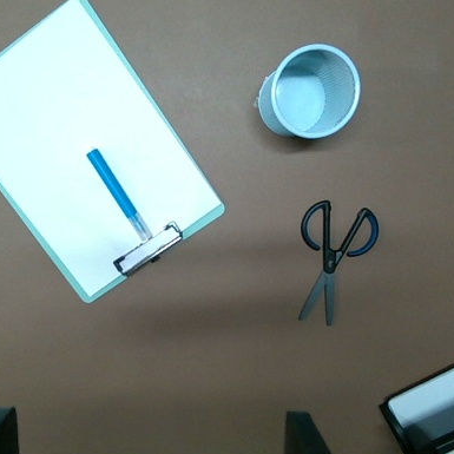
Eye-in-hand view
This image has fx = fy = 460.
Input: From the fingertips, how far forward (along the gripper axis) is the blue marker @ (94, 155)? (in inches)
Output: 16.0
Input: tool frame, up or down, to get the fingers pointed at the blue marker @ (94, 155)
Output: up
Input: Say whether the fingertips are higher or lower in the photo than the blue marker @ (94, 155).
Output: lower
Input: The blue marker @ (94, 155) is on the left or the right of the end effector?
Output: left
